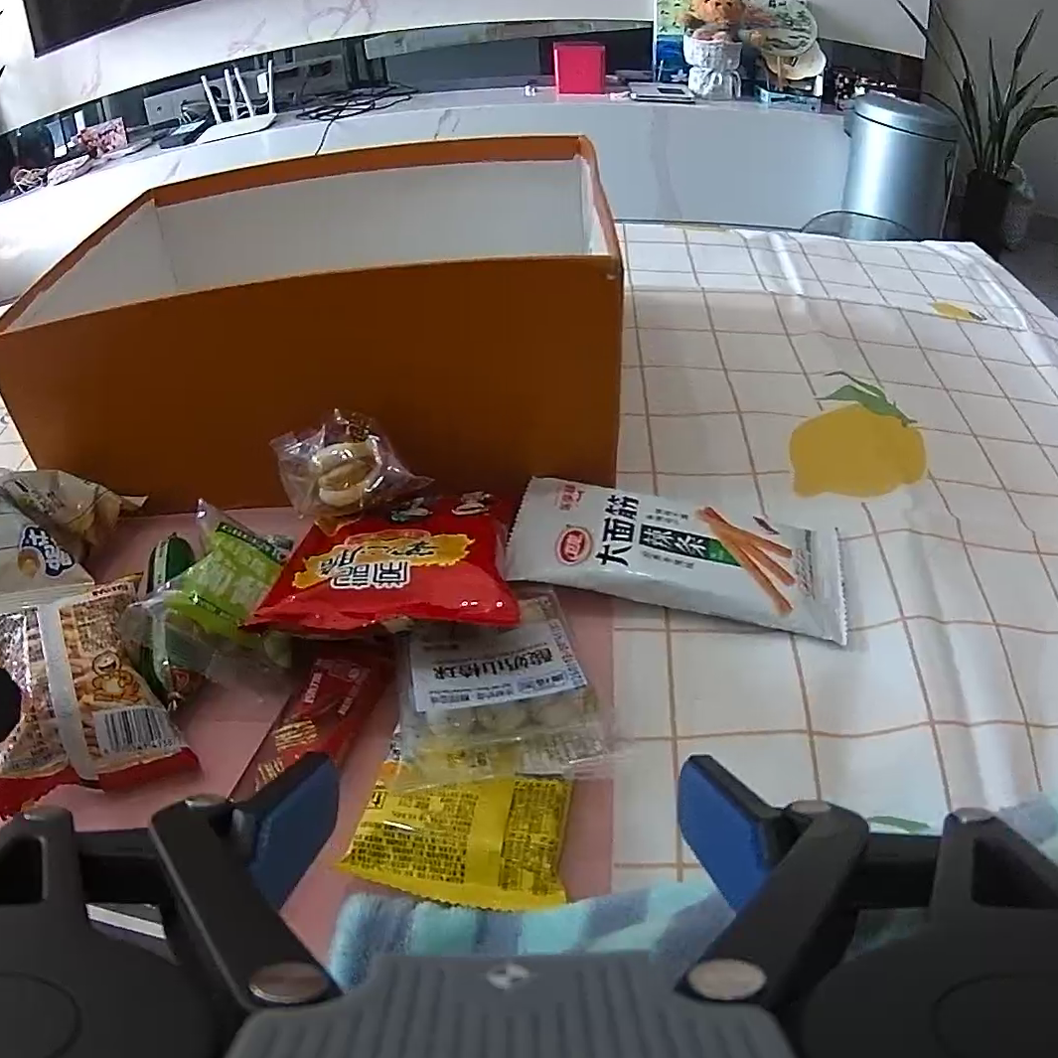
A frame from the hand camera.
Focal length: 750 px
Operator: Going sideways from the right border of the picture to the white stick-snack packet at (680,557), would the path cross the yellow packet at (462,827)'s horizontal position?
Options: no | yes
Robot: no
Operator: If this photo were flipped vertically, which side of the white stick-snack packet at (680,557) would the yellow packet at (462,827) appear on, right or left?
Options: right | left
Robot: left
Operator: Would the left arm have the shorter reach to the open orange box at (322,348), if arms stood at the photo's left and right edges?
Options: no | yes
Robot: yes
